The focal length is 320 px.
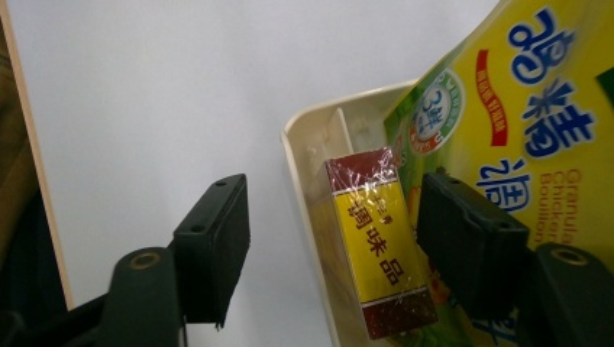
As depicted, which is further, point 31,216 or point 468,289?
point 31,216

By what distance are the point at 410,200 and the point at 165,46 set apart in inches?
8.03

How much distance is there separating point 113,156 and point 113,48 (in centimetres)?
8.1

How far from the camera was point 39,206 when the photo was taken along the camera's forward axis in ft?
0.802

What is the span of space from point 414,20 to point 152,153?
0.749ft

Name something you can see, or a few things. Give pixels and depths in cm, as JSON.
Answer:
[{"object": "packet", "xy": [536, 109], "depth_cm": 9.8}, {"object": "box", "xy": [372, 239], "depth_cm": 10.4}]

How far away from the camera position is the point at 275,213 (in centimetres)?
22.3

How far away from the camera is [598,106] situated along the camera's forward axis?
7.9cm

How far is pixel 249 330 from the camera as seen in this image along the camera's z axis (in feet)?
0.691

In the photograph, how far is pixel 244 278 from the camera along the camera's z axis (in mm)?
215

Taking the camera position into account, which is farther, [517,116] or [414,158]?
[414,158]

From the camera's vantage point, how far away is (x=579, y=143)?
0.275 feet

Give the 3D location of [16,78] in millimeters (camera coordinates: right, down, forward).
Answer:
(-203, -68, 219)

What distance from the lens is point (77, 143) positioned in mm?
217

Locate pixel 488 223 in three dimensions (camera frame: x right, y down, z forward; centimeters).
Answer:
(3.9, 1.1, 6.7)

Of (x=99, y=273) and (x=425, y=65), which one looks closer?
(x=99, y=273)

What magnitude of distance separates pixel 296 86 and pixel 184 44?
89mm

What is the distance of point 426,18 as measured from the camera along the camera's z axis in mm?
256
